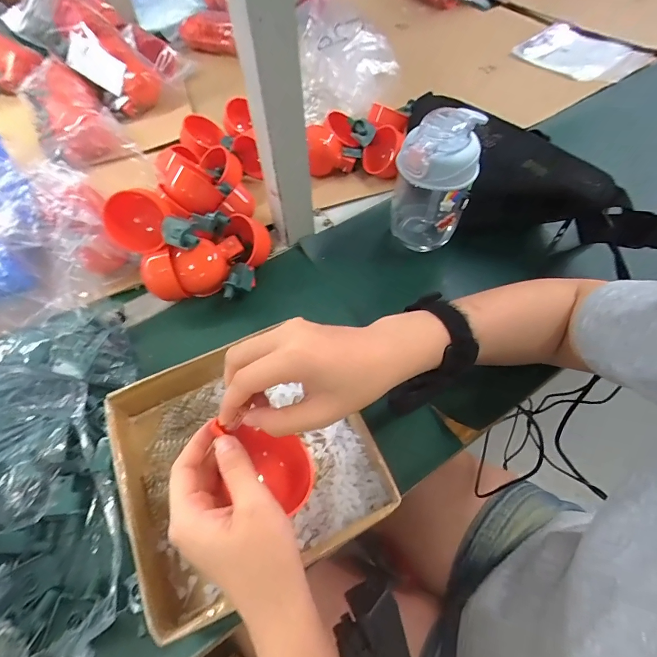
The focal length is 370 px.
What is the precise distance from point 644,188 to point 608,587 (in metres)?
0.746

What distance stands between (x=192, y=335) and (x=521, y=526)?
0.439 meters

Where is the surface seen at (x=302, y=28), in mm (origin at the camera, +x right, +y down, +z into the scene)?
(-43, -493, 610)

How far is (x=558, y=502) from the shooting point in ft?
1.504

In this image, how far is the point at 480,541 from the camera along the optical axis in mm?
432

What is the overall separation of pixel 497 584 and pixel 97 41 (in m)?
0.917

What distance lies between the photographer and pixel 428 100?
53.3 cm

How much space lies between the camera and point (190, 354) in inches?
16.41

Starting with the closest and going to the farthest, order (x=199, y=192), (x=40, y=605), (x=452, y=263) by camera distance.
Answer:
(x=40, y=605), (x=199, y=192), (x=452, y=263)

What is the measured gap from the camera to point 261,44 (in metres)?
0.289

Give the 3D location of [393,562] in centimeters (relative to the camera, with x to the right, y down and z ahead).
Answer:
(8.7, 31.3, 49.6)

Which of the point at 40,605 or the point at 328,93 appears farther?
the point at 328,93

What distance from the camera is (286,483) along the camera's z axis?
0.283 m

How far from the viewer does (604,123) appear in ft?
2.123

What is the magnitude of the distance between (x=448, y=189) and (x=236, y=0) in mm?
238

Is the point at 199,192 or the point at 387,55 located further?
the point at 387,55

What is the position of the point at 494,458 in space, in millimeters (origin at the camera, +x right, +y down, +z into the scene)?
(288, 225, 642)

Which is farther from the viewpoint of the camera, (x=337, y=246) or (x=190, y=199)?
(x=337, y=246)

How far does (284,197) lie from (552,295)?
28.6 cm

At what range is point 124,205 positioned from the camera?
0.376 metres

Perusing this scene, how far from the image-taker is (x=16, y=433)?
301 mm

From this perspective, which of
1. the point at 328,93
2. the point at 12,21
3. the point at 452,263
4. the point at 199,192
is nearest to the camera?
the point at 199,192

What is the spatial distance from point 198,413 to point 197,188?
0.812 ft
